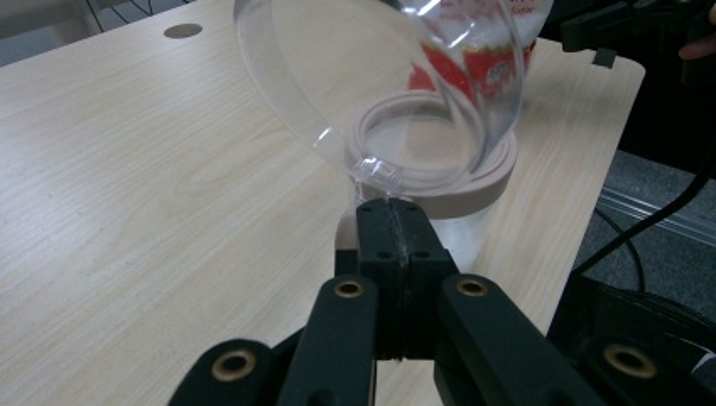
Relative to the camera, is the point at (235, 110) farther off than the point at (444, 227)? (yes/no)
Yes.
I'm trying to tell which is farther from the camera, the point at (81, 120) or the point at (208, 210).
The point at (81, 120).
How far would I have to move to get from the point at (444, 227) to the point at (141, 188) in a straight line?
~0.230 m.
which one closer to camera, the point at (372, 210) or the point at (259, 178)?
The point at (372, 210).
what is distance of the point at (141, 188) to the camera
~0.272 m.
